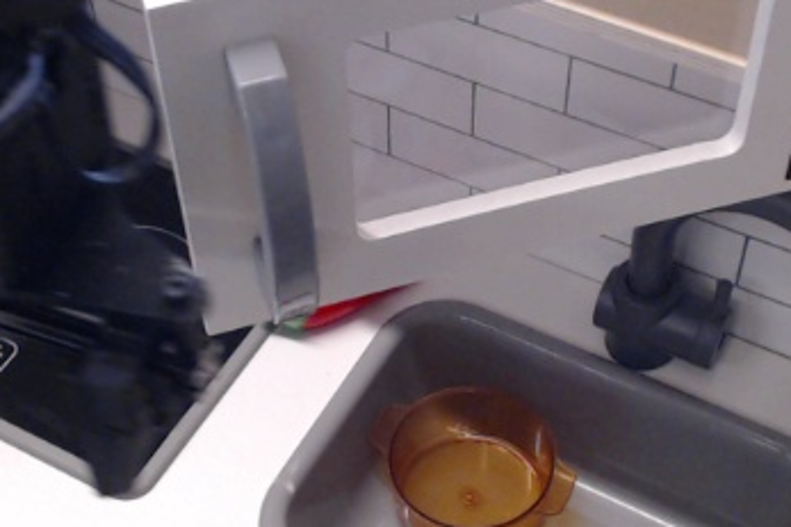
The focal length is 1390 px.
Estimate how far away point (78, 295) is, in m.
0.27
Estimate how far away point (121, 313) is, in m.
0.27
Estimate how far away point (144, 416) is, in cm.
28.7
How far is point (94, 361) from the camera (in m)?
0.28
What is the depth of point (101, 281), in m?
0.28
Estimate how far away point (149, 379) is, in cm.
28.4
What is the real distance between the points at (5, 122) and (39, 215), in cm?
3.7
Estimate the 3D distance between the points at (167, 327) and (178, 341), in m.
0.004
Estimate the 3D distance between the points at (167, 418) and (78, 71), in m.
0.09
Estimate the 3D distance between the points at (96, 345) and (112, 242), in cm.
2.2
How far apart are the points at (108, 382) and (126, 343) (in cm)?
0.9
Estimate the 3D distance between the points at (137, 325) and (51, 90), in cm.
5.1
